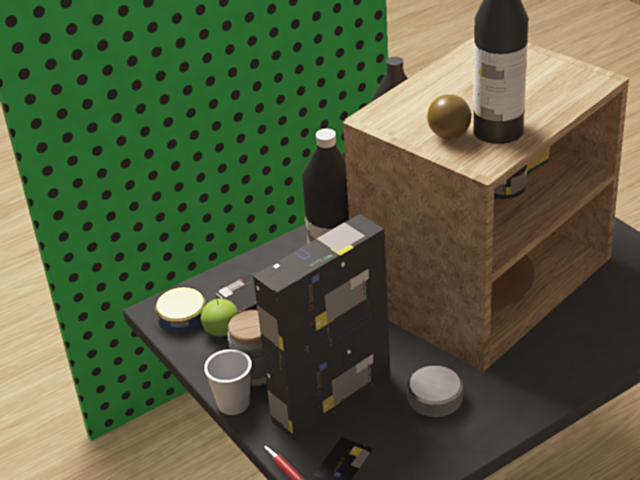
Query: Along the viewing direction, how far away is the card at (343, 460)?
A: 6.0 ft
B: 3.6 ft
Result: A
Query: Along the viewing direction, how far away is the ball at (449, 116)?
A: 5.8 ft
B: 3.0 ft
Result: A
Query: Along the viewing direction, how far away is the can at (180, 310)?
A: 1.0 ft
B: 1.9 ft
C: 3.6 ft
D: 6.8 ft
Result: D
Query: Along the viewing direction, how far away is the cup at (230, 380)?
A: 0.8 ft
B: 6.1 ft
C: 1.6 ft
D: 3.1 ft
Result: B
